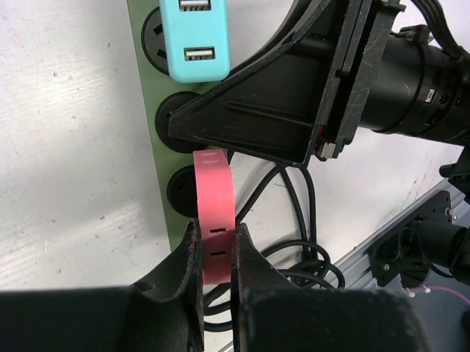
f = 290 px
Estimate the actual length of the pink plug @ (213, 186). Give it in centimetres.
About 6.7 cm.

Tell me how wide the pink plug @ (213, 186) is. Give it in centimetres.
The pink plug @ (213, 186): about 1.6 cm.

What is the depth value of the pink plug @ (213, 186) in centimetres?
12.8 cm from the camera.

